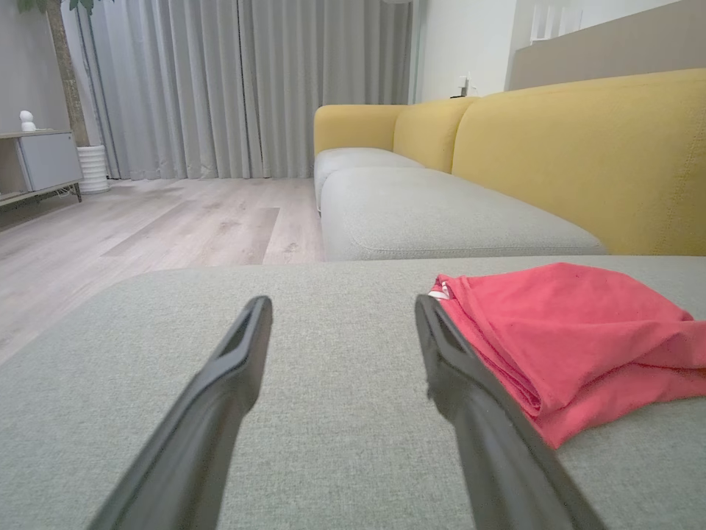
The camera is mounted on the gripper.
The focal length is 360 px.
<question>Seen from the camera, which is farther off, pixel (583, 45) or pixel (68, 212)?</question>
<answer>pixel (68, 212)</answer>
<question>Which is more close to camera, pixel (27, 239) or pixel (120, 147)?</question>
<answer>pixel (27, 239)</answer>
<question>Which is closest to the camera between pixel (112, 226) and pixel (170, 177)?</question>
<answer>pixel (112, 226)</answer>
